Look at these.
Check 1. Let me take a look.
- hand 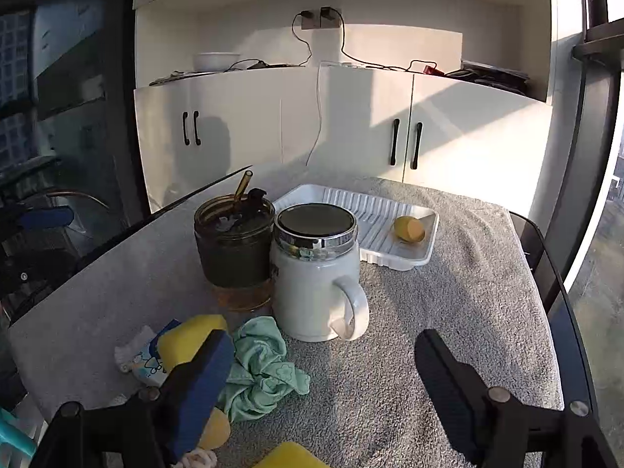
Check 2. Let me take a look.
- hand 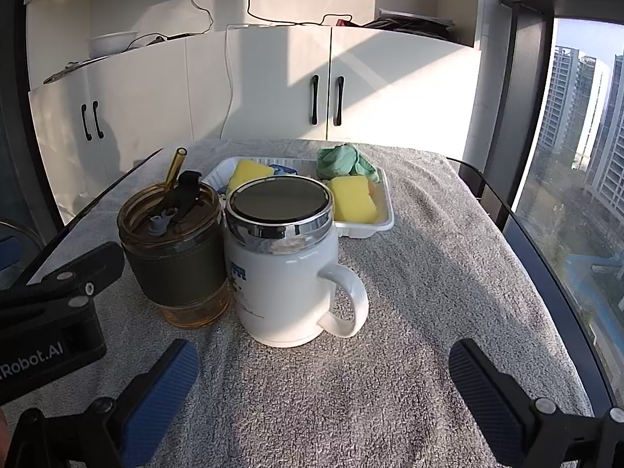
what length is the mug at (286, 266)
138mm

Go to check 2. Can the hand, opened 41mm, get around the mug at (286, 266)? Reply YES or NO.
NO

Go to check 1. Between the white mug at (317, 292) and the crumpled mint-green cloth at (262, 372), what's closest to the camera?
the crumpled mint-green cloth

